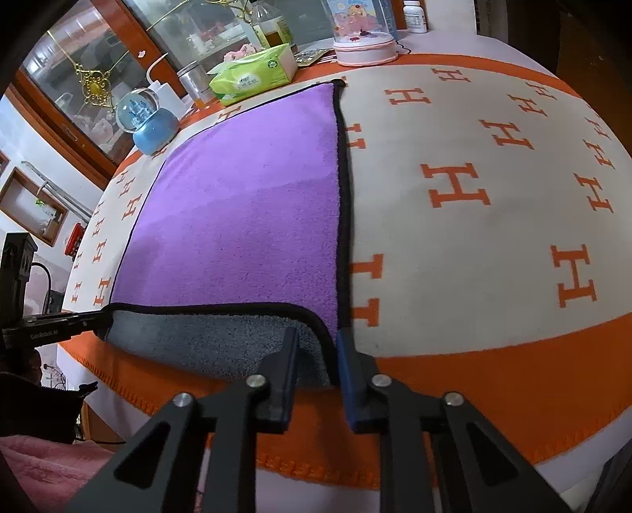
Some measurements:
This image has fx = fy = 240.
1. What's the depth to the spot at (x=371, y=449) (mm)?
That's 103 mm.
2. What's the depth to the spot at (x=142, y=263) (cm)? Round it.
Its depth is about 22 cm.
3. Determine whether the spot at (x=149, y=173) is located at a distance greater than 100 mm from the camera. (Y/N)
Y.
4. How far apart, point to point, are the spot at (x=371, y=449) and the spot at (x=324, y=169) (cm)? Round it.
They're about 20 cm apart.
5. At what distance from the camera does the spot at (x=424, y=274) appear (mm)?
It's roughly 134 mm from the lens.
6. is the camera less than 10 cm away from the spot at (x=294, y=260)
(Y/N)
N.
